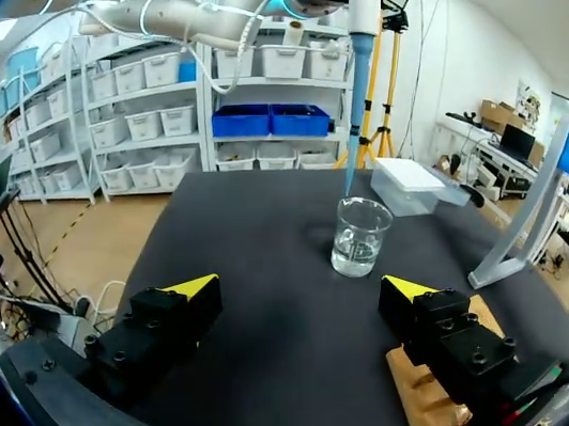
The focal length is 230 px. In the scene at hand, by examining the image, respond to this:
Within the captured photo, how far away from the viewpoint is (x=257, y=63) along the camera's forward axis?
1.39m

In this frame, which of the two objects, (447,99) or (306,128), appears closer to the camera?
(306,128)

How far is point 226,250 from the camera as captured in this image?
308 millimetres

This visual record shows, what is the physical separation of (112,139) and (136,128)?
0.28 metres

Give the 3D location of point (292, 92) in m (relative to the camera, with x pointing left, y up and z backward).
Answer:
(-0.059, 1.112, -1.873)

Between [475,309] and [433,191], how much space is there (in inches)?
11.31

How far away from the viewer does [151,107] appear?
173.3cm

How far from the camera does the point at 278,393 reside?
0.15 m

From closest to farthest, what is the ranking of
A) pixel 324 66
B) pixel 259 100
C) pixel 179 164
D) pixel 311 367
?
pixel 311 367, pixel 324 66, pixel 179 164, pixel 259 100

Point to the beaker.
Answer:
(362, 236)

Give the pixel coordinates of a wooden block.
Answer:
(442, 409)

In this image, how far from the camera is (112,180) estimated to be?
1.59m

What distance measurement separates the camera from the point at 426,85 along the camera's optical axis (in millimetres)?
1857

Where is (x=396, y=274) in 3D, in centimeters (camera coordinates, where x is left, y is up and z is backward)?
(-14.8, -8.5, -26.8)

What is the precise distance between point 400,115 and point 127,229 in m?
2.81

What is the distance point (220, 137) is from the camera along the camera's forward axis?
1.53 m

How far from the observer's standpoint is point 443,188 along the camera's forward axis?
34.9 centimetres

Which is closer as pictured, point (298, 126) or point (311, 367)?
point (311, 367)

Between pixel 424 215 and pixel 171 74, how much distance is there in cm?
168.6
